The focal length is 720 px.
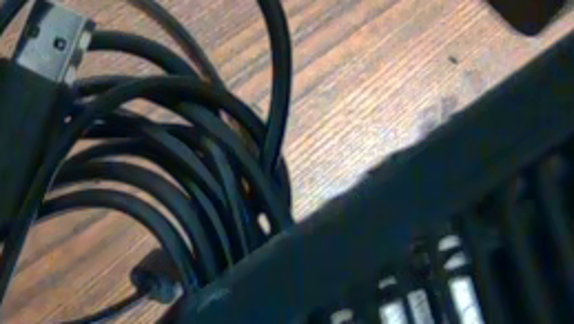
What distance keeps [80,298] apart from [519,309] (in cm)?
19.3

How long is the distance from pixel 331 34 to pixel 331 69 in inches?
0.64

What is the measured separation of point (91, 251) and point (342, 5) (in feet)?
0.514

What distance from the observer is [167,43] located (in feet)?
0.954

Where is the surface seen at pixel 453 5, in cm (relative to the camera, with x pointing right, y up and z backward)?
(7.4, 7.1, -36.0)

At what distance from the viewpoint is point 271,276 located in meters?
0.095

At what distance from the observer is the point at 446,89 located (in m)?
0.346

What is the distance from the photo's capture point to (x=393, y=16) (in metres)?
0.343

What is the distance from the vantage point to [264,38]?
0.311 meters

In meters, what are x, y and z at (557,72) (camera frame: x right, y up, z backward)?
(0.030, 0.010, -0.090)

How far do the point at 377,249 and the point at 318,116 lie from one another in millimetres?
223

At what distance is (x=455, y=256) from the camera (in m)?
0.091

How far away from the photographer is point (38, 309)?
24.2 centimetres

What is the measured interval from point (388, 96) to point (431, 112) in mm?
22

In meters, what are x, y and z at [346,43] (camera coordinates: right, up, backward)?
(0.024, 0.050, -0.328)

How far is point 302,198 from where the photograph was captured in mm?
299

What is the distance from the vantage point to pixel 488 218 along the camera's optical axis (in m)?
0.090
